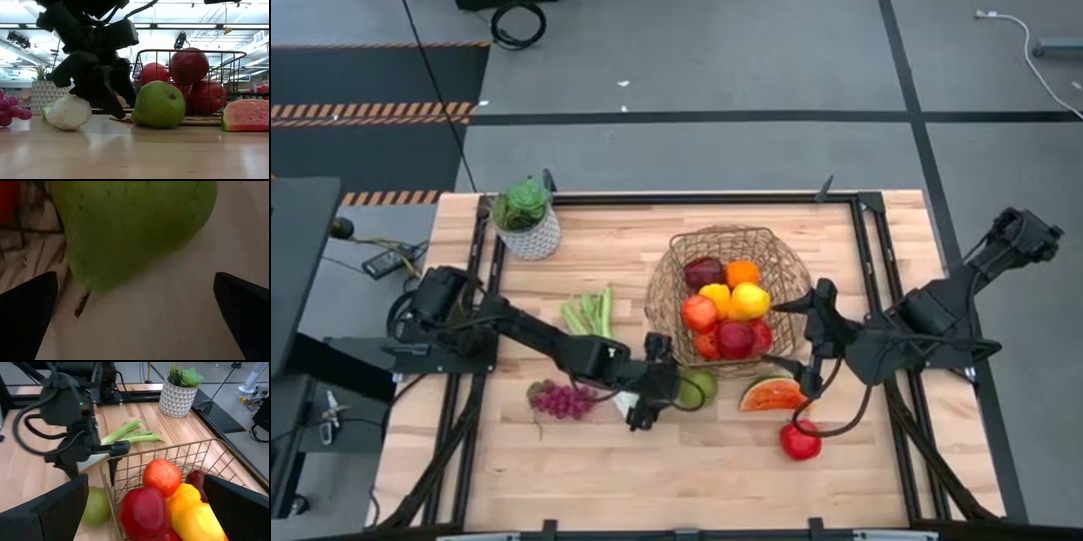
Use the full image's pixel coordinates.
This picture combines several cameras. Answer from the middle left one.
**Shift needed to aim at the pear @ (129, 194), excluding any forward motion? Answer in a sentence.**
The gripper is lined up with the pear @ (129, 194) once it moves 0.01m left and 0.04m up.

**Distance of the pear @ (129, 194) from the lens? Answer in a sentence.**
The distance from the camera to the pear @ (129, 194) is 0.09m.

